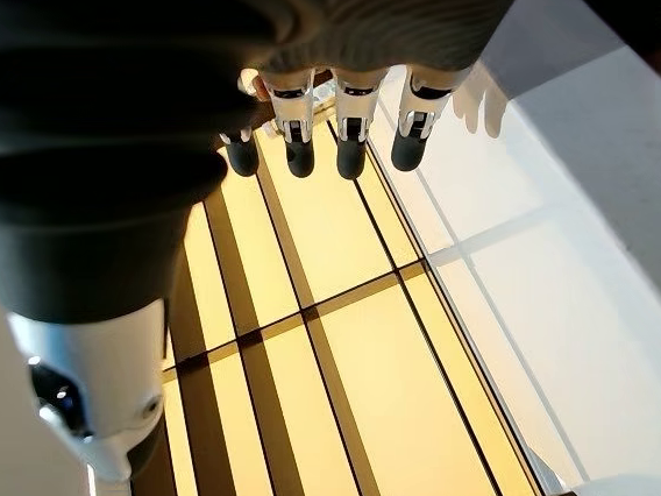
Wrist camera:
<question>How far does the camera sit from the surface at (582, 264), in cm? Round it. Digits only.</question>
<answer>16</answer>
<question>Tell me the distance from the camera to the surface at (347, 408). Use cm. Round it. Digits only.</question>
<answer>78</answer>
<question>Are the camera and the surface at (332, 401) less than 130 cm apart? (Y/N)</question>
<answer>Y</answer>
